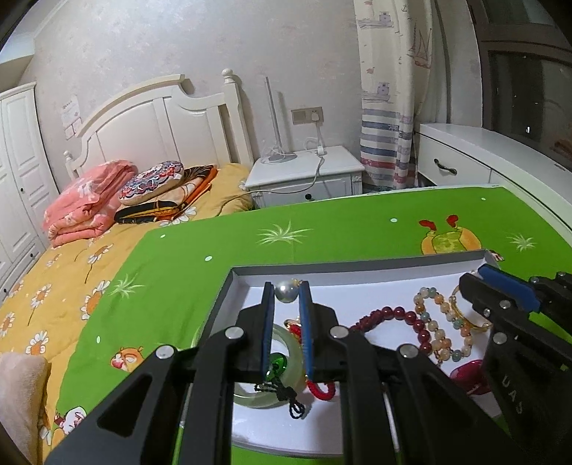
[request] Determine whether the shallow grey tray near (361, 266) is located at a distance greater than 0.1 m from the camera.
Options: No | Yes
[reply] Yes
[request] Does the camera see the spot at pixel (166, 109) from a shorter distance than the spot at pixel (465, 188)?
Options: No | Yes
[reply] No
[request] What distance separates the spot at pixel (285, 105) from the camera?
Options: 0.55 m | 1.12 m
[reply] 1.12 m
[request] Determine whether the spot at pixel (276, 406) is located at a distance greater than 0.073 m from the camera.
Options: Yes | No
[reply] Yes
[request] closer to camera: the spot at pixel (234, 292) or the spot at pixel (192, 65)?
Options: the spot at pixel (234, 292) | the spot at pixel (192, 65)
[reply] the spot at pixel (234, 292)
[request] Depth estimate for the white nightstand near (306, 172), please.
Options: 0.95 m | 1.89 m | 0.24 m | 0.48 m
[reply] 0.95 m
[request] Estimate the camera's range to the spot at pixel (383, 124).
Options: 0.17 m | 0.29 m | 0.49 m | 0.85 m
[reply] 0.85 m
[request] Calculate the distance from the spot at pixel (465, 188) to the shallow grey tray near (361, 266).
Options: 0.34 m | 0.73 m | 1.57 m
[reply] 0.34 m
